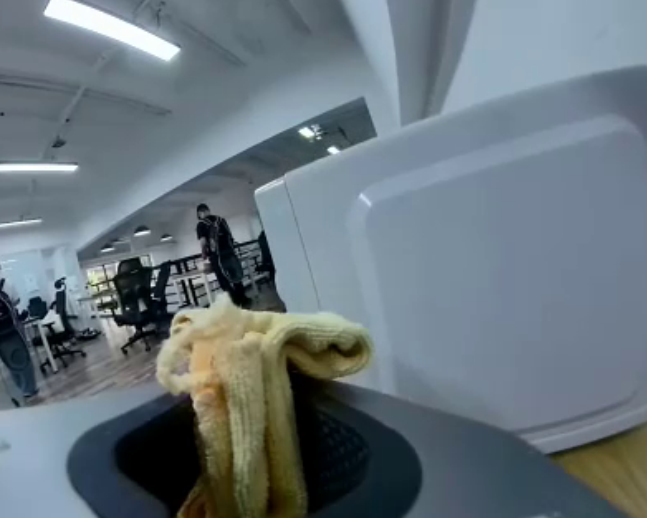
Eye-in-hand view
### What's the distance to the surface at (x=76, y=88) from the camera position? Roughly is fine.
~5 ft

### Depth to the surface at (x=128, y=383), please. Roughly is fine.
~6 ft

### Which is nearer in depth, the surface at (x=210, y=373) or the surface at (x=93, y=222)?
the surface at (x=210, y=373)

### Work out how far the surface at (x=93, y=222) is from the surface at (x=128, y=383). Roughly is fine.
~14 ft

### Estimate the true distance between the surface at (x=335, y=40) and the surface at (x=416, y=270). Roughly is fine.
~11 ft

### From the viewpoint of this shot, is the surface at (x=335, y=40) under 4 ft away?
no

